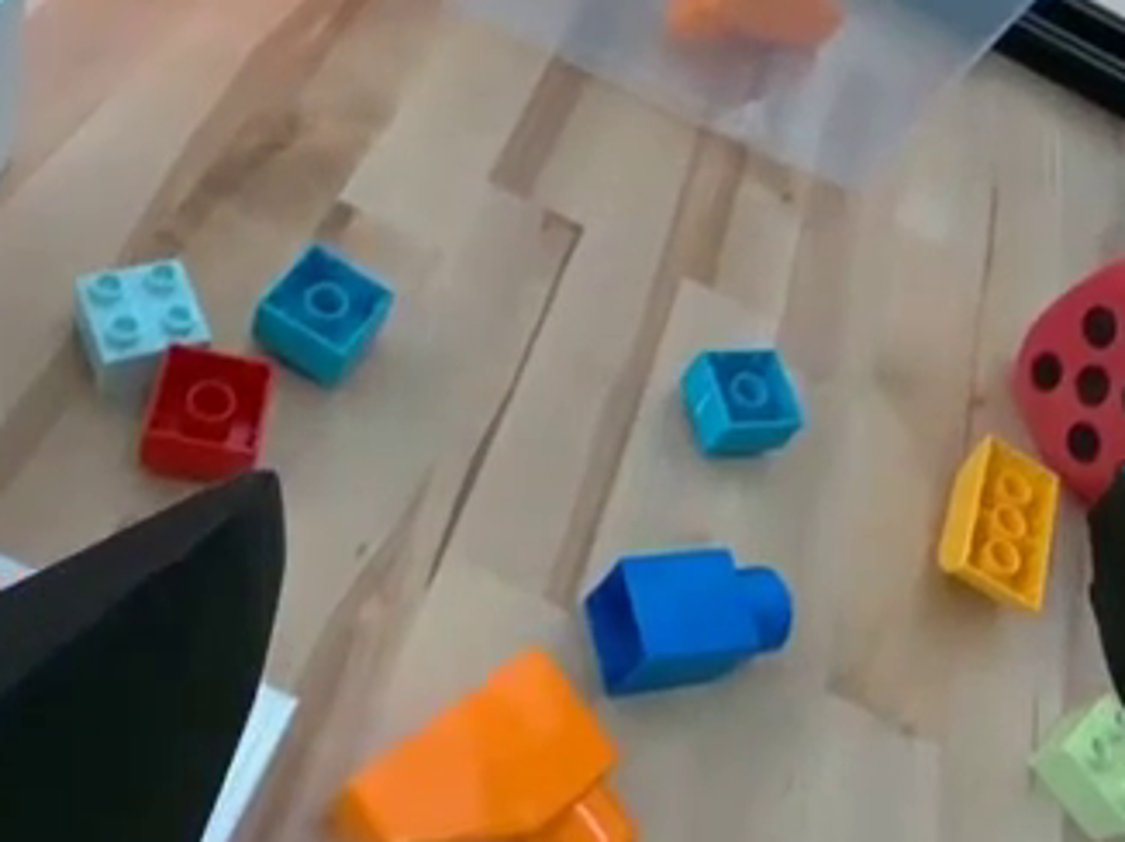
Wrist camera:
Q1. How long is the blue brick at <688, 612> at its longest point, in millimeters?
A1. 62 mm

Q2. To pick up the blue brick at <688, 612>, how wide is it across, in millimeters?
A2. 38 mm

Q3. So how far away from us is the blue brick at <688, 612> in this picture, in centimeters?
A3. 32.4 cm

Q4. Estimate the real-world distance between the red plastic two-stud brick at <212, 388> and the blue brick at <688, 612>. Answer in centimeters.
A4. 15.3 cm

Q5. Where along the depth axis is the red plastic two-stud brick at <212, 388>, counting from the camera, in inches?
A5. 12.8 in

